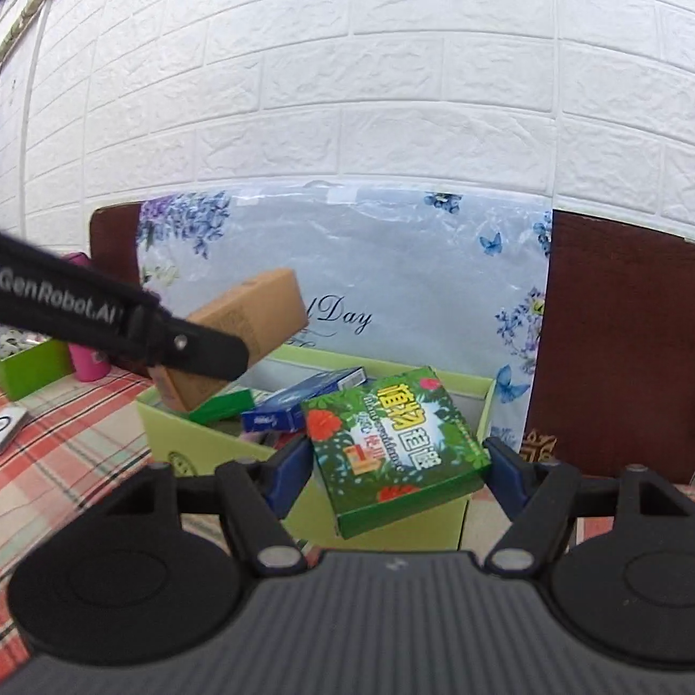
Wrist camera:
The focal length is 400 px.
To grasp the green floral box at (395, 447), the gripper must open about 5.2 cm.
